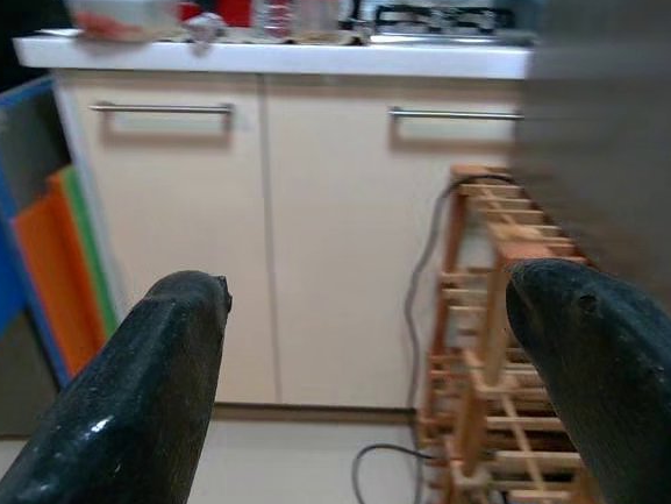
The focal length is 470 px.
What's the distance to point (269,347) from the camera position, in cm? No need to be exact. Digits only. 91
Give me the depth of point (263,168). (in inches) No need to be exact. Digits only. 29
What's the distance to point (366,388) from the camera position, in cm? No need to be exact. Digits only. 95
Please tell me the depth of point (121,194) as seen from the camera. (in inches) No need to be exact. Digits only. 30
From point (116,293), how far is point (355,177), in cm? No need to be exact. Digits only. 49
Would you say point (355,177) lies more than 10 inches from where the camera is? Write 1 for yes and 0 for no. 1
